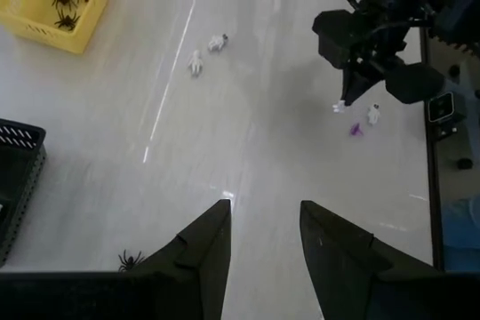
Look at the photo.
Prompt: If something struck the black basket at x=2, y=182 on its right as seen in the photo, would the black basket at x=2, y=182 move toward the edge or the middle of the frame?
A: the middle
B: the edge
Response: B

Prompt: Moving the black spider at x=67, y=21 the greatest distance sideways to touch a side border, which border, left or right, would it touch?
A: left
B: right
Response: B

Prompt: If the camera rolled a half turn around its lens axis, which side of the image would the black spider be on, left or right?
A: right
B: left
Response: A

Prompt: Is the pixel column number of the yellow basket at x=21, y=22 lower than that of the image's centre column?
A: no
B: yes
Response: B

